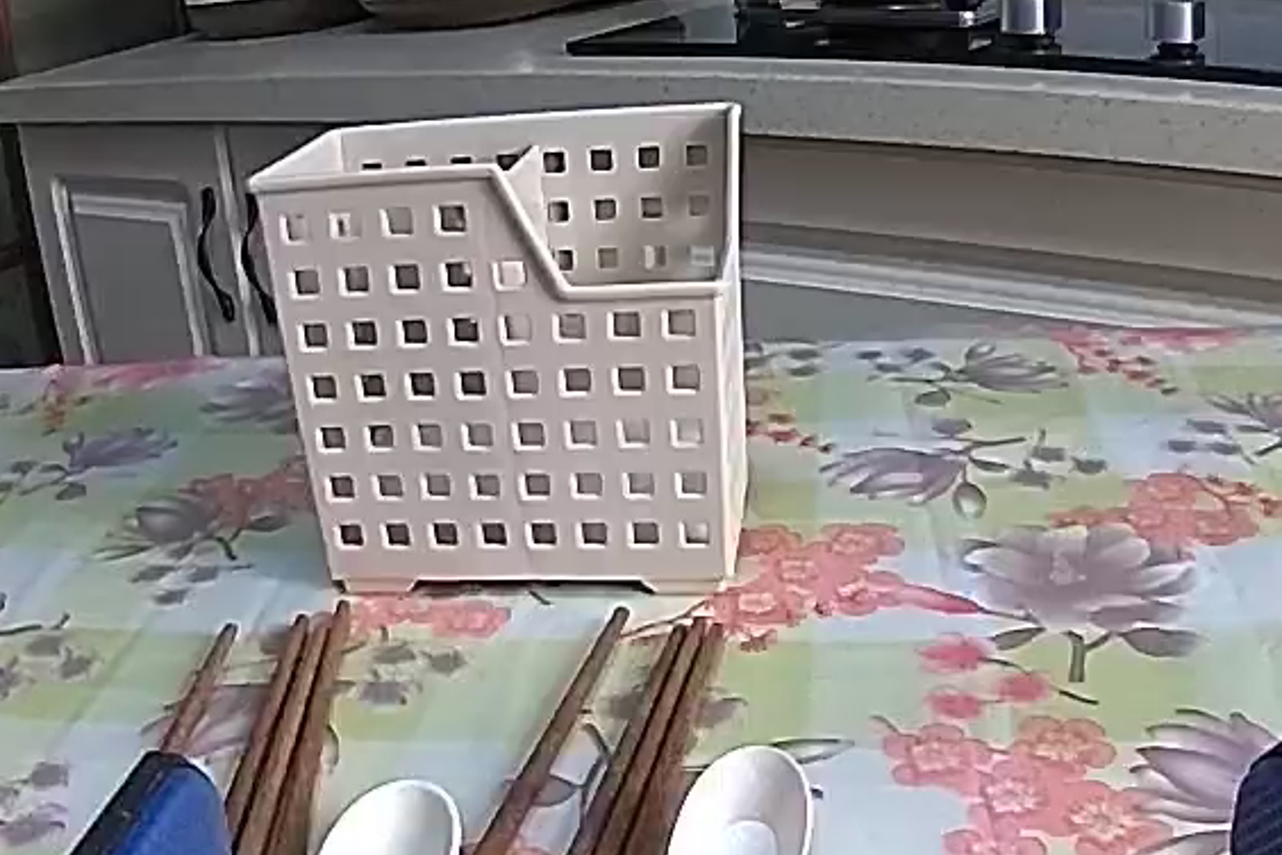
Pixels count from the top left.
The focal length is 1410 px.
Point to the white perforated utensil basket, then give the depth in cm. (x=510, y=358), 43cm
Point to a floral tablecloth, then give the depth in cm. (x=1180, y=631), 42cm
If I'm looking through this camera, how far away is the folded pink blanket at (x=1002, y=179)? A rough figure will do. not in this picture
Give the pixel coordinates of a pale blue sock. not in this picture
